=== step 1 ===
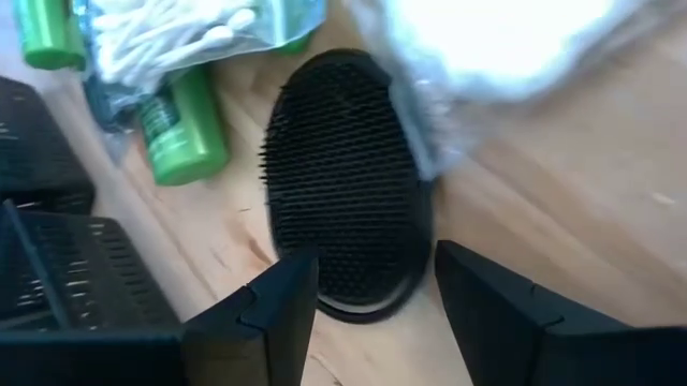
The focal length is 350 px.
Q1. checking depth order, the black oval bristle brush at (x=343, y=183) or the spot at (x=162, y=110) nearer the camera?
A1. black oval bristle brush at (x=343, y=183)

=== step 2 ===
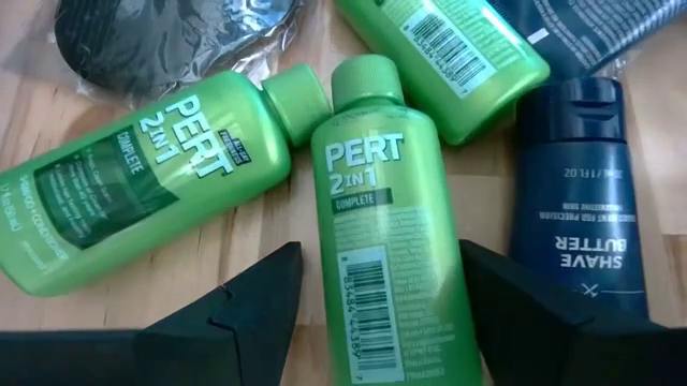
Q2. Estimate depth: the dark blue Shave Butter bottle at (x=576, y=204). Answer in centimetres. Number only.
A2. 9.4

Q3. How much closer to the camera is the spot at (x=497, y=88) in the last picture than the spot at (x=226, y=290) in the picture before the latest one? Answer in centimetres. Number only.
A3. 7.6

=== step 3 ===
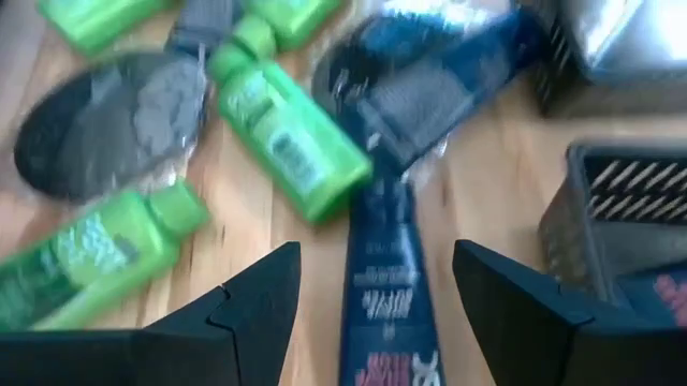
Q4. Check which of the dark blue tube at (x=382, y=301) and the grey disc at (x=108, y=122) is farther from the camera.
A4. grey disc

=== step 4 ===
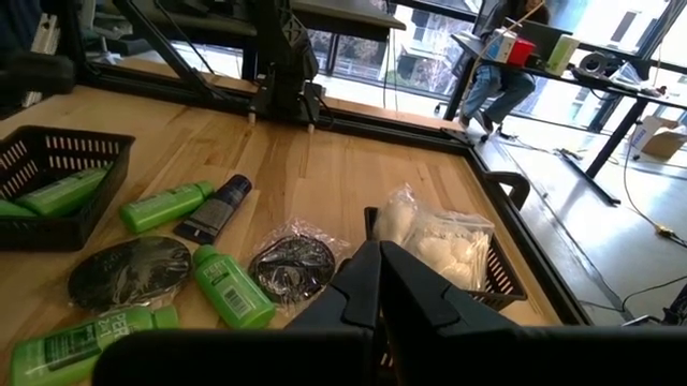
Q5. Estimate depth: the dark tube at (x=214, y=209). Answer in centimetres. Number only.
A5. 38.9

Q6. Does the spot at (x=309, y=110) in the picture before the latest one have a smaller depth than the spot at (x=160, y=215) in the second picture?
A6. no

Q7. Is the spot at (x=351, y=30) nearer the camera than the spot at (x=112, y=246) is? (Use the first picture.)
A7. yes

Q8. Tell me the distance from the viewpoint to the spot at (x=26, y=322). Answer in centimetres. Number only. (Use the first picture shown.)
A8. 22.9

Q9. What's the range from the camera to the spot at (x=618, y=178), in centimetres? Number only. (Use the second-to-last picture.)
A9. 13.1

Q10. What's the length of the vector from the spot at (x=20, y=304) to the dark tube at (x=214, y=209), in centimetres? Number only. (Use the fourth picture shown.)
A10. 17.4

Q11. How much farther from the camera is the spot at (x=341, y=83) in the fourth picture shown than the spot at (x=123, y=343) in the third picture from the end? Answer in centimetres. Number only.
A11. 337.5

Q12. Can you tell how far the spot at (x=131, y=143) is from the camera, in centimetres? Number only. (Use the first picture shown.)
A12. 21.1

